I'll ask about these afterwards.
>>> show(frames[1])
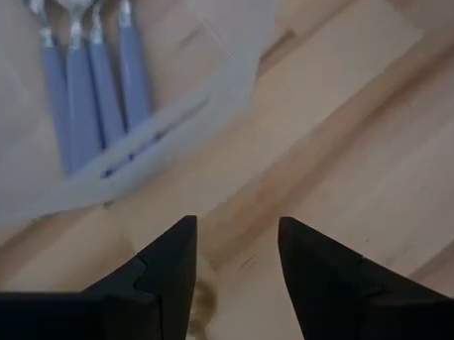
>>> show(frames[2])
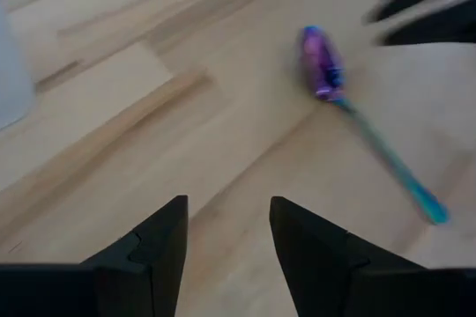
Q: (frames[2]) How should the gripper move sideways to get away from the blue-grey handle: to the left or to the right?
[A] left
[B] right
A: A
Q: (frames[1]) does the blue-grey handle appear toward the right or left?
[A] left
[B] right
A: A
